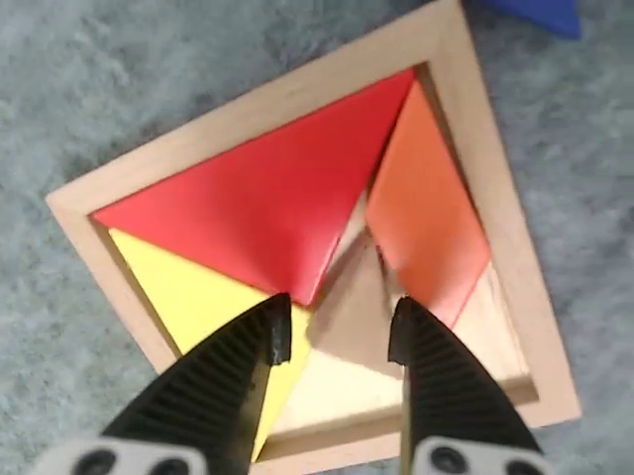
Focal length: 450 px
The orange parallelogram at <426, 223> and the point at <257, 358>: distance? [m] Answer in a sentence. The segment joining the orange parallelogram at <426, 223> and the point at <257, 358> has a length of 0.053 meters.
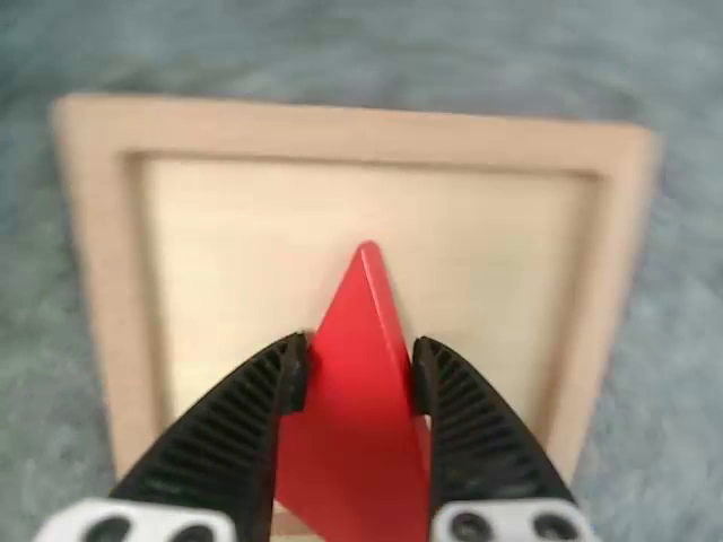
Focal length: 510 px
The red triangle at <362, 395> and the square wooden tray at <350, 130>: distance? [m] Answer in a sentence. The segment joining the red triangle at <362, 395> and the square wooden tray at <350, 130> has a length of 0.063 meters.
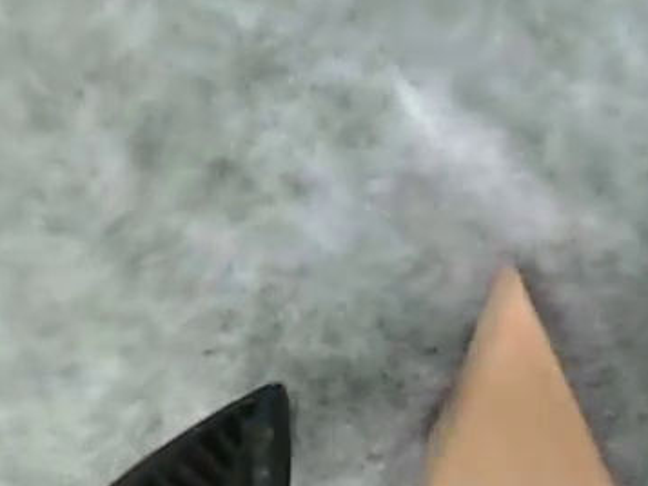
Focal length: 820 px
The small tan triangle at <523, 425> and the point at <253, 184>: distance? [m] Answer in a sentence. The segment joining the small tan triangle at <523, 425> and the point at <253, 184> has a length of 0.050 meters.
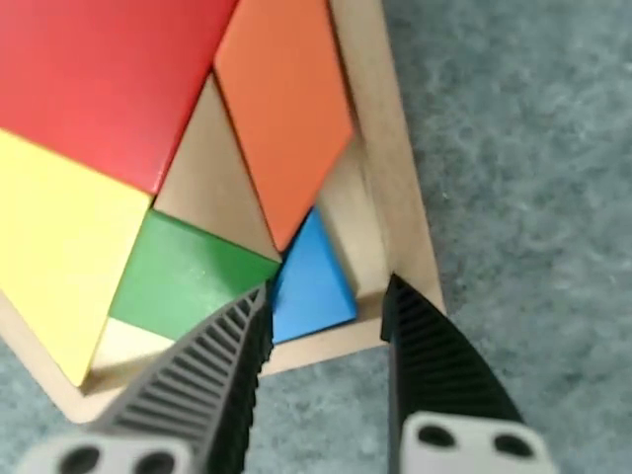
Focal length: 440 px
The point at <102, 442> and the small light blue triangle at <311, 286>: distance? [m] Answer in a sentence. The segment joining the point at <102, 442> and the small light blue triangle at <311, 286> has a length of 0.063 meters.
